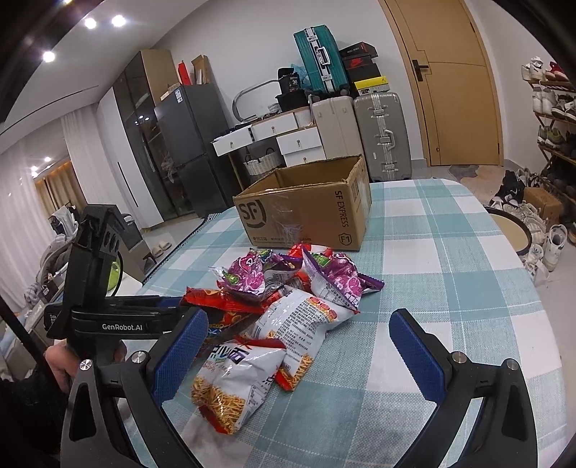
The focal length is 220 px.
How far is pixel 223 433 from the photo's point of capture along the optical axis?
0.11 m

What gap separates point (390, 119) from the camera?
1287 mm

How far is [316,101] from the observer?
4.708 ft

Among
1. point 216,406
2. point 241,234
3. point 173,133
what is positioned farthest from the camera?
point 173,133

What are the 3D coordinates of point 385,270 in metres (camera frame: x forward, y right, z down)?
(0.266, 0.110, 0.026)

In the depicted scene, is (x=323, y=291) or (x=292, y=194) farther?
(x=292, y=194)

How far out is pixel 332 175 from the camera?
1.353 feet

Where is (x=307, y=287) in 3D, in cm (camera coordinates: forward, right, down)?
(23.2, 1.0, 4.0)

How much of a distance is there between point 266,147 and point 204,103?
864mm

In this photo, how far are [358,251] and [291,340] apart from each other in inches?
7.31

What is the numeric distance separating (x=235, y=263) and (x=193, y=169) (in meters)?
2.22

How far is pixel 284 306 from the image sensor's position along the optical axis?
19.5cm

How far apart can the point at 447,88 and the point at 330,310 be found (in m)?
2.34

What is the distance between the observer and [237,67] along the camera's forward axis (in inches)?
66.33

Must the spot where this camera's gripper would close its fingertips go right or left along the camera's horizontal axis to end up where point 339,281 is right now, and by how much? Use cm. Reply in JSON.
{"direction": "right", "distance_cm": 3.9}

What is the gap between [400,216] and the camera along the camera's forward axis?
0.36 metres

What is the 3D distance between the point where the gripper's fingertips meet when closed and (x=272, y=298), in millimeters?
90

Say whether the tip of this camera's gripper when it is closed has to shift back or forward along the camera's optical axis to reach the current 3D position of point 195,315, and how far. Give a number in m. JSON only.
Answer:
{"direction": "back", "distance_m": 0.031}

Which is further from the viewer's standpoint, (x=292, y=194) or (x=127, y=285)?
(x=127, y=285)

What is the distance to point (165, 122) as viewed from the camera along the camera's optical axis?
174.6 centimetres

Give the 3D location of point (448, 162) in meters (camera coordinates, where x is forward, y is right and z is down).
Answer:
(1.721, 1.509, -0.876)

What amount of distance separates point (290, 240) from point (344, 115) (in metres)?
1.47

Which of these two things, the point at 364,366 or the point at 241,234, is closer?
the point at 364,366

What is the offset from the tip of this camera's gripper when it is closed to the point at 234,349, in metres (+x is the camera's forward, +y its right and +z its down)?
(0.037, -0.054, 0.046)

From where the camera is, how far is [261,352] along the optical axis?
0.529 feet

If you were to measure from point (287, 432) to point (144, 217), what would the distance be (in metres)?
3.69

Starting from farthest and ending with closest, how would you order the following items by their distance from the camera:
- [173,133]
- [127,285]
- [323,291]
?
[173,133], [127,285], [323,291]
